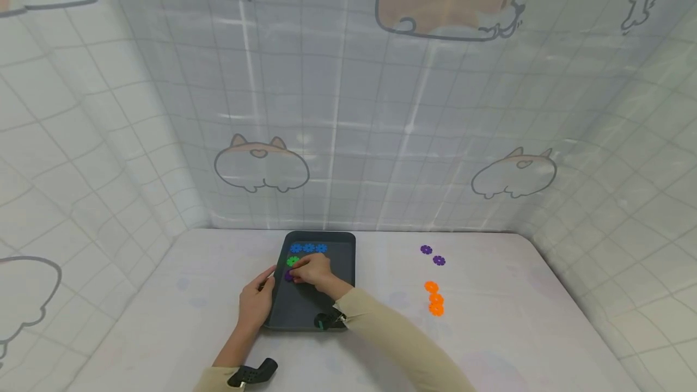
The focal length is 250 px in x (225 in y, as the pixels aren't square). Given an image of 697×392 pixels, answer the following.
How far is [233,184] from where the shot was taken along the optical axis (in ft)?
2.01

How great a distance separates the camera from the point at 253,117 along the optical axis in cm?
49.4

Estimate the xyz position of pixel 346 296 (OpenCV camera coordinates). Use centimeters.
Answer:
(-2.1, 20.4, 46.2)

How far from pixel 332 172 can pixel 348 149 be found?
79mm

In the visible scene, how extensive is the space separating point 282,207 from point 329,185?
150 millimetres

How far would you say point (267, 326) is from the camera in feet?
1.68

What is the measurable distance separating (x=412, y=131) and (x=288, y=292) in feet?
1.58

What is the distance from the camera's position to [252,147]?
0.54 metres

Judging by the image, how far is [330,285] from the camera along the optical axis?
1.635 feet

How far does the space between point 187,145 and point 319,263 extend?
0.41 meters

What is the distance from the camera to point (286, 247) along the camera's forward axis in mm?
659

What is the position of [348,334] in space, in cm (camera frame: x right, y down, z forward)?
(-1.9, 31.0, 51.1)

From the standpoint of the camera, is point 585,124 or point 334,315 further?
point 585,124

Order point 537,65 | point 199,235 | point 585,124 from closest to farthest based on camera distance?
point 537,65, point 585,124, point 199,235

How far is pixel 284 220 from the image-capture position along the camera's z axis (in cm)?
70.7

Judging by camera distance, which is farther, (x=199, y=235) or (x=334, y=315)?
(x=199, y=235)

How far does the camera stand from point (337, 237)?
68.9cm

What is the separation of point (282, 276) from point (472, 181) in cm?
53.7

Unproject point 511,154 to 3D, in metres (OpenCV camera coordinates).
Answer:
(0.356, -0.108, 0.586)

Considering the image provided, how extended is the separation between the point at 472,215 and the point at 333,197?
40.2 centimetres

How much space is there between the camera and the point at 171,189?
0.61 metres

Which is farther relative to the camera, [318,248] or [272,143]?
[318,248]

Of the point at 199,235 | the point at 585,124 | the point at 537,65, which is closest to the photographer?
the point at 537,65
